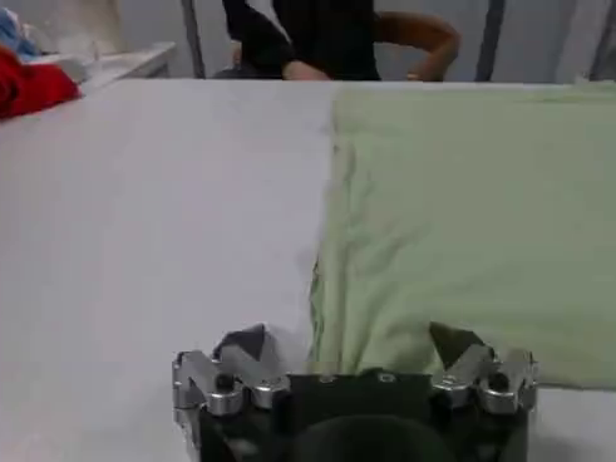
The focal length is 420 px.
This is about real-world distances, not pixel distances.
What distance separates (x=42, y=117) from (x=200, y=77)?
5.036ft

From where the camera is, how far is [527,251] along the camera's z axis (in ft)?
0.907

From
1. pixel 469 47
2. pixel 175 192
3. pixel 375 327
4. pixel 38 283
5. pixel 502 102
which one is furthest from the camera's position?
pixel 469 47

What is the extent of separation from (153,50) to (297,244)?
2.444 ft

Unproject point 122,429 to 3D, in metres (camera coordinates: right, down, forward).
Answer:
(-0.083, 0.089, 0.186)

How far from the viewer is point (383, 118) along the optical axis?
0.493m

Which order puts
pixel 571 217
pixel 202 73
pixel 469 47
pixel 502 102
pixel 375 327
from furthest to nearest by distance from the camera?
pixel 202 73 > pixel 469 47 > pixel 502 102 > pixel 571 217 > pixel 375 327

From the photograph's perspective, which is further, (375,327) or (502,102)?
(502,102)

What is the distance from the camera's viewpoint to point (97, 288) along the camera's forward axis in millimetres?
266

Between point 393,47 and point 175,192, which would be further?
point 393,47

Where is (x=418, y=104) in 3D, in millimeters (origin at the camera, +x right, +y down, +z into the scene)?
(143, -163, 532)

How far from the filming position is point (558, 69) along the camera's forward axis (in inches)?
64.96

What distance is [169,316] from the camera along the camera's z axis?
24.3 cm

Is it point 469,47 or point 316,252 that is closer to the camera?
point 316,252

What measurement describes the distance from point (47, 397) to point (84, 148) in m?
0.321

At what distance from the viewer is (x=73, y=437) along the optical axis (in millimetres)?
184

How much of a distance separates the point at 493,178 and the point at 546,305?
0.161 m

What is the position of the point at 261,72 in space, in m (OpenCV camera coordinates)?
(-0.120, -0.413, 1.087)

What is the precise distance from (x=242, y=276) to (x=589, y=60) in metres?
1.679

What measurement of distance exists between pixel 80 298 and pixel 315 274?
0.146 meters

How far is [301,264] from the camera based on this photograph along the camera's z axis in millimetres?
278

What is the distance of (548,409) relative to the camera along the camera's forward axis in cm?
18.4

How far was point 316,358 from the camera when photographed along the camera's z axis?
8.31 inches
